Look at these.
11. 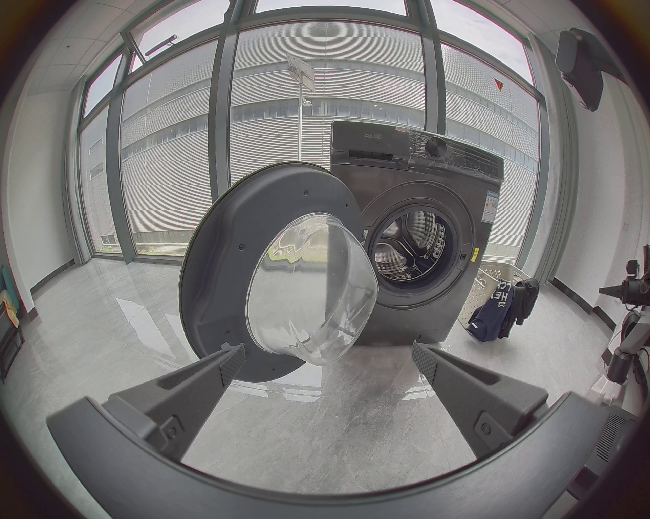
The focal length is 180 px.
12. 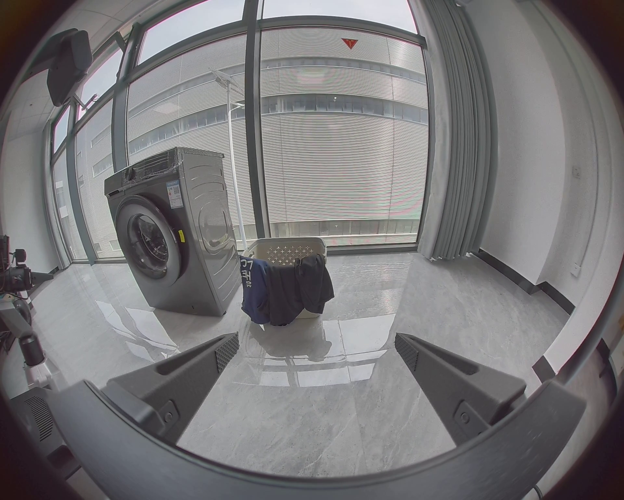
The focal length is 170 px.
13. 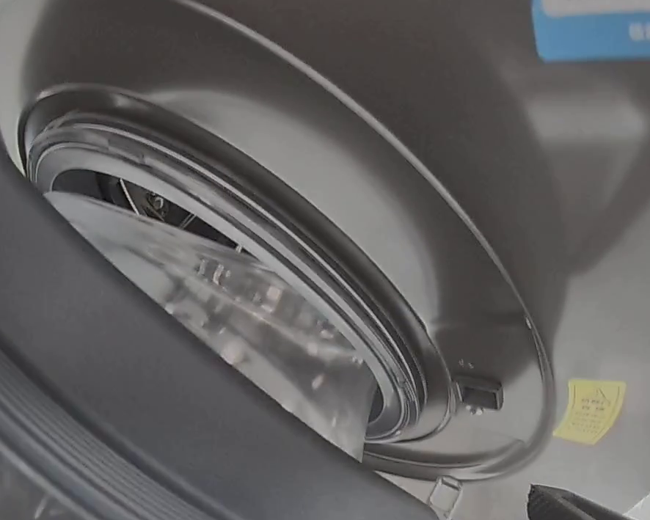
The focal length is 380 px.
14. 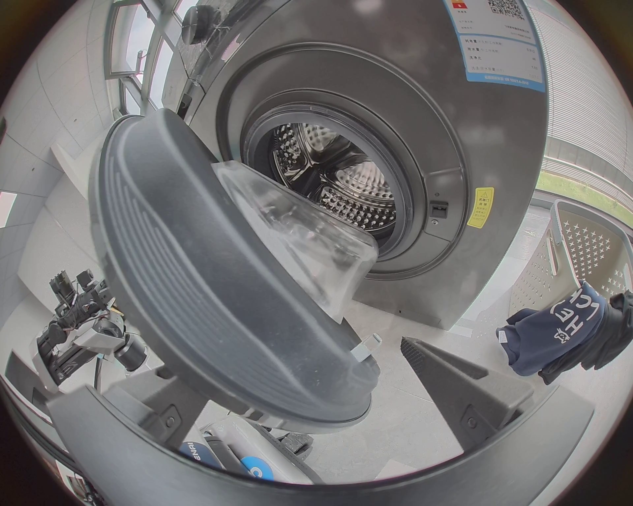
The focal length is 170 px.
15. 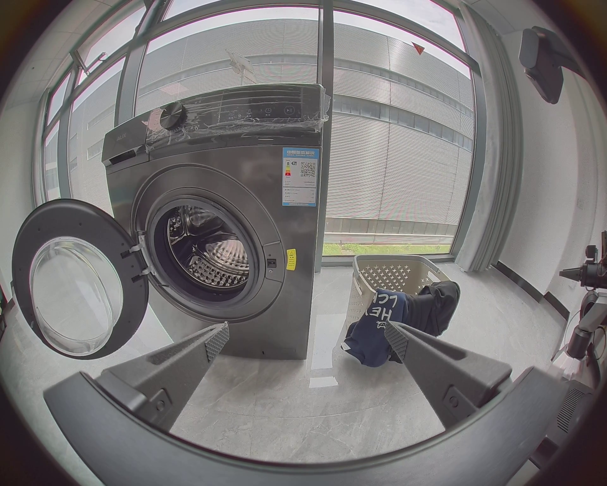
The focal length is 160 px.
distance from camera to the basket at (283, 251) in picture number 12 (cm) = 93.4
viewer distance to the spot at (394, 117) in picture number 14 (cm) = 12.3
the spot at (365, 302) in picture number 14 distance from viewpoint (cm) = 60.5
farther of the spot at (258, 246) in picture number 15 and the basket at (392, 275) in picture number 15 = basket at (392, 275) in picture number 15
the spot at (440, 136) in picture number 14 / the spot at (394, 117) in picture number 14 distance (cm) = 4.5
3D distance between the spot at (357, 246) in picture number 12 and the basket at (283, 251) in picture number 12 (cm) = 84.1
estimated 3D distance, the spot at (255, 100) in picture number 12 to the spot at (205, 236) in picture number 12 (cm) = 101.3
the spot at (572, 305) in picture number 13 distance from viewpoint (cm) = 8.2
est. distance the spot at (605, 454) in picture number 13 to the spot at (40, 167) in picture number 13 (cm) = 31.7
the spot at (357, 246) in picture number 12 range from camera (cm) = 153.8
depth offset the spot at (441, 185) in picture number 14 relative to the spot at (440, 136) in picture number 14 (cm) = 3.8
